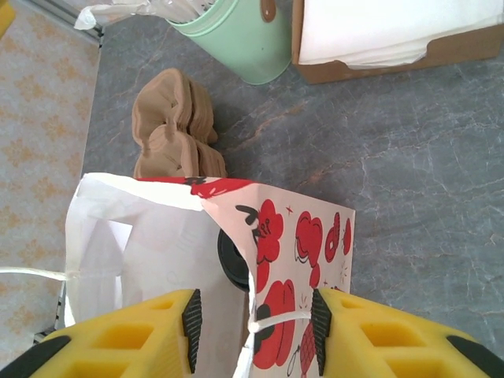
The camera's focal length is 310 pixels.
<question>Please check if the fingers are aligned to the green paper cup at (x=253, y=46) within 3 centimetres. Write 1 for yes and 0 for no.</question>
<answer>0</answer>
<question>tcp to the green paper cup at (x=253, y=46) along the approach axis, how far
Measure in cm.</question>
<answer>Looks like 35.1 centimetres.</answer>
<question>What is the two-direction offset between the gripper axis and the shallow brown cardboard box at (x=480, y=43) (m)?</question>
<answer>Move 0.217 metres to the right and 0.068 metres up.</answer>
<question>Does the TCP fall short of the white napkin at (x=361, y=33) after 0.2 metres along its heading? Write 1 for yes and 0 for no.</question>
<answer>1</answer>
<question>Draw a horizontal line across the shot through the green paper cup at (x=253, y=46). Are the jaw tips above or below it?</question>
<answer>The jaw tips appear below the green paper cup at (x=253, y=46) in the shot.</answer>
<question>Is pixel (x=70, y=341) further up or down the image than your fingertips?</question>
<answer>In the image, pixel (x=70, y=341) appears further down.</answer>
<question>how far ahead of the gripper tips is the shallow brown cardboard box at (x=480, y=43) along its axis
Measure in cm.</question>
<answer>About 25.7 centimetres along the axis.</answer>
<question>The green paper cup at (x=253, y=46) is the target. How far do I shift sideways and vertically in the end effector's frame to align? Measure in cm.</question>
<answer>To line the gripper up with the green paper cup at (x=253, y=46) in its own frame, it should move 0.3 centimetres to the left and 6.2 centimetres up.</answer>
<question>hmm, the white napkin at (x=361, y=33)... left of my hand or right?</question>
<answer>The answer is right.</answer>
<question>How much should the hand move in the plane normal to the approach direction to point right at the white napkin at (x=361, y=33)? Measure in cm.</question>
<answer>Aligning the claw with the white napkin at (x=361, y=33) in the gripper frame takes 11.8 centimetres to the right and 7.7 centimetres up.</answer>
